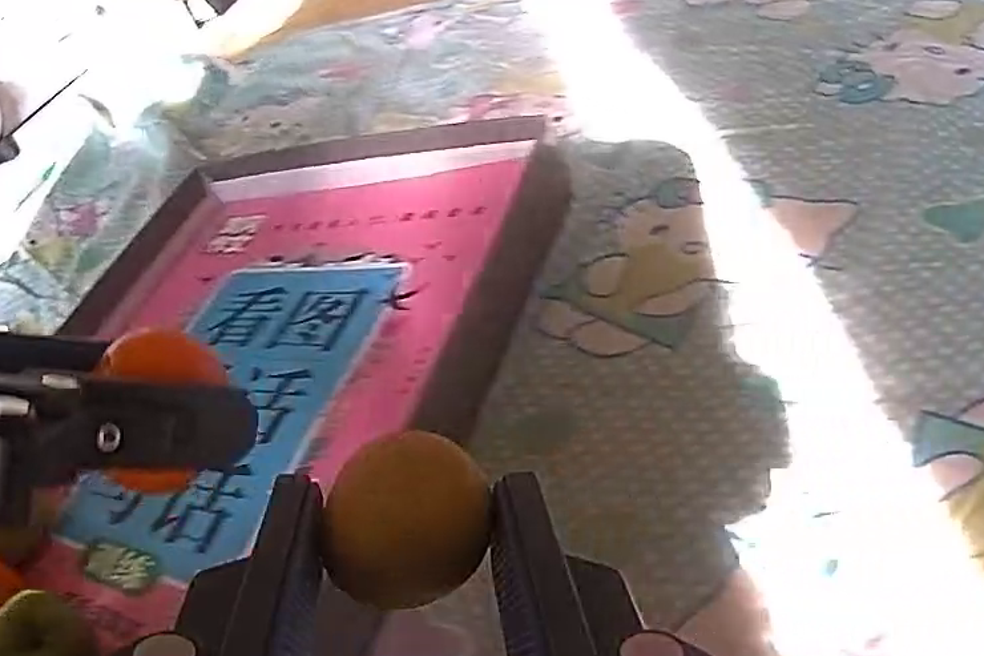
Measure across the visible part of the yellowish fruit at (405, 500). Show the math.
Actual size ~ 2.8 cm
Endpoints: (405, 431), (405, 608)
Size in pixels = 608 - 431 = 177 px
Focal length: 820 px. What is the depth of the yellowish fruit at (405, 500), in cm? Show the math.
Distance from the camera = focal length * actual size / size in pixels = 820 * 2.8 / 177 = 13.0 cm
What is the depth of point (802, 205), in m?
0.298
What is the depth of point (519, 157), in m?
0.367
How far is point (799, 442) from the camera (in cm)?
22.1
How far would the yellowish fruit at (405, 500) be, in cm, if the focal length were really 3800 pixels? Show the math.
Distance from the camera = focal length * actual size / size in pixels = 3800 * 2.8 / 177 = 60.1 cm
